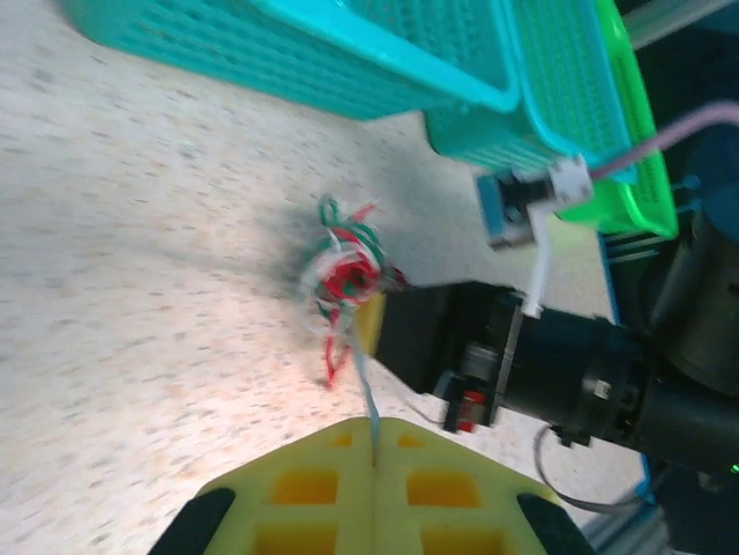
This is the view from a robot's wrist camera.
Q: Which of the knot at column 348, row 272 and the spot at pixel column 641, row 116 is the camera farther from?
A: The spot at pixel column 641, row 116.
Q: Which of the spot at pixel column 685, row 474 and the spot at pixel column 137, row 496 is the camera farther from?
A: The spot at pixel column 685, row 474.
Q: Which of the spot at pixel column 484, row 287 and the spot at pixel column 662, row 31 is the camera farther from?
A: The spot at pixel column 662, row 31.
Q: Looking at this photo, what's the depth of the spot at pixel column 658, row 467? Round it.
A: 64 cm.
